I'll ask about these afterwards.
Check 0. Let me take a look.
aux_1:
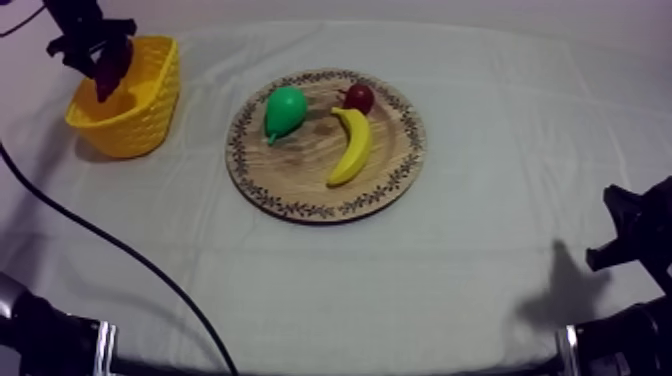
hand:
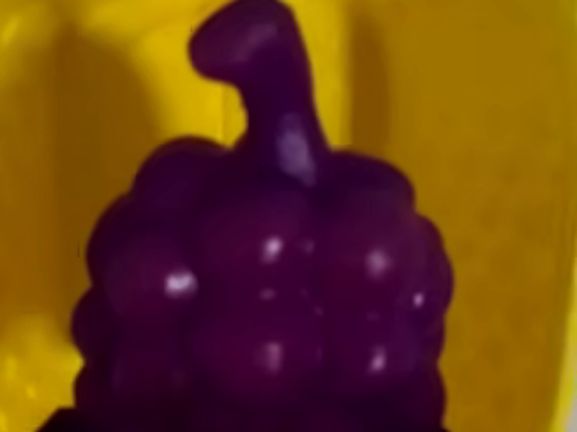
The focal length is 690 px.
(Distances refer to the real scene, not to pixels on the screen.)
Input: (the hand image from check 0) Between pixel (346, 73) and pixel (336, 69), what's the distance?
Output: About 0.4 centimetres
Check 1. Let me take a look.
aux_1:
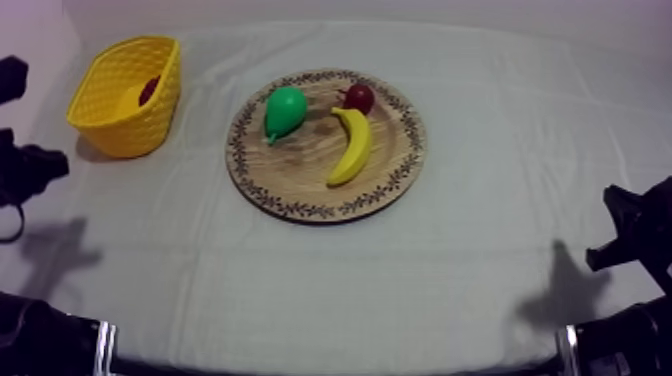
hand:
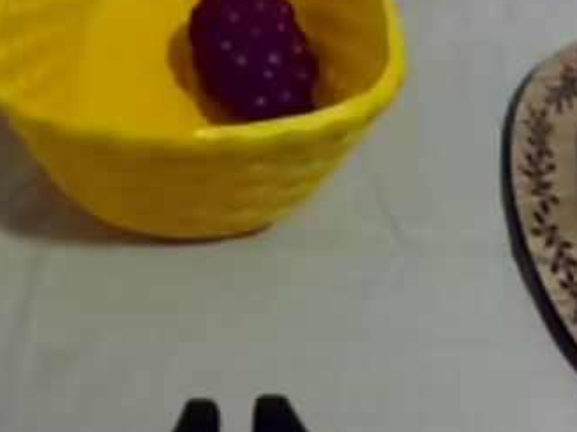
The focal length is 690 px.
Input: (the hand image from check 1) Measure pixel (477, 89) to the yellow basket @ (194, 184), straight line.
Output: About 24.2 centimetres
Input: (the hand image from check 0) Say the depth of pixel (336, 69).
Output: About 26.4 centimetres
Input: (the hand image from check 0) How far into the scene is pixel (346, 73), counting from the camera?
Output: About 26.4 centimetres
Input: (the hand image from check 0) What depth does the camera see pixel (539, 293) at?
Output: About 19.7 centimetres
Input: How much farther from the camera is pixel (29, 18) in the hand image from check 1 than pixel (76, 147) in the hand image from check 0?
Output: 9.5 centimetres
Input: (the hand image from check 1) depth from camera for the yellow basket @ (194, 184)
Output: About 28.9 centimetres
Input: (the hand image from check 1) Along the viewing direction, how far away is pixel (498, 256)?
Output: About 37.8 centimetres
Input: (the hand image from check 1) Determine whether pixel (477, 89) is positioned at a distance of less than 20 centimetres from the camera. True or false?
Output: False
